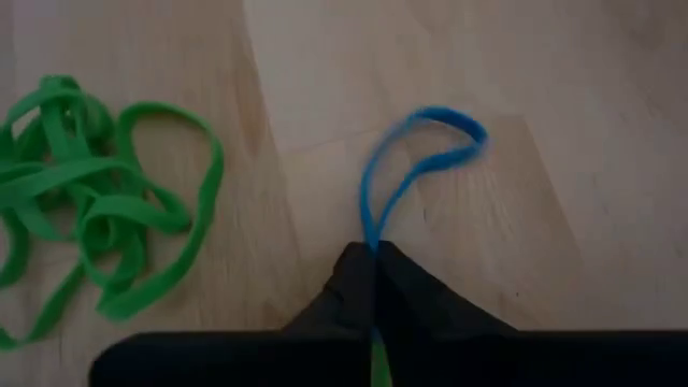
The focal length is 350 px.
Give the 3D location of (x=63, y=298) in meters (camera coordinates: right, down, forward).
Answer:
(-0.070, 0.025, 0.086)

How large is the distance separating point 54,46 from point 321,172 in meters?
0.090

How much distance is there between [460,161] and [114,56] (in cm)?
10.0

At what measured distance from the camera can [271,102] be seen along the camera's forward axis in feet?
0.314

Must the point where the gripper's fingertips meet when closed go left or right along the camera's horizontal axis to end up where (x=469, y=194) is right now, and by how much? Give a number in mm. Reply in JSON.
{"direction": "right", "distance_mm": 21}

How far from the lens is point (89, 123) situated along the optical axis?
8.8 centimetres

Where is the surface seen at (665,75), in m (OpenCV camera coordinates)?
(0.091, -0.034, 0.098)

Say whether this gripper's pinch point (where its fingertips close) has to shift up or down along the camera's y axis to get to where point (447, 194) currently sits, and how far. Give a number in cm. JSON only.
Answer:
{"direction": "up", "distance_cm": 2.0}

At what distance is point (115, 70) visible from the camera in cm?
9.7

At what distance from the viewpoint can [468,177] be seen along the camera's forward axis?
8.8 centimetres

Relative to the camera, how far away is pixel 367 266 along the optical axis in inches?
3.37

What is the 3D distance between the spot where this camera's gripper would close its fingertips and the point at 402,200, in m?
0.028

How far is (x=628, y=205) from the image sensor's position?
3.53 inches

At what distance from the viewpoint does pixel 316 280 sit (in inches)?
3.39

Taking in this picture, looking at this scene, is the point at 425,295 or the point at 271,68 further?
the point at 271,68

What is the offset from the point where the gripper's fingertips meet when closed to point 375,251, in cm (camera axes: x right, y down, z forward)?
(-0.2, -0.4, -1.5)

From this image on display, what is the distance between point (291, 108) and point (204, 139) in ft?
0.081

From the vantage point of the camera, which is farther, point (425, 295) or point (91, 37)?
point (91, 37)

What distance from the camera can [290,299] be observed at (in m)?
0.086

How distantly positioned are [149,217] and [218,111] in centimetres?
3.3

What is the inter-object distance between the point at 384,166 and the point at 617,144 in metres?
0.065

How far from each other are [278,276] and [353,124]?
44 millimetres

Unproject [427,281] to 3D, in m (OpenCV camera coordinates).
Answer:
(0.018, 0.019, 0.077)

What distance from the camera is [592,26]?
101 mm
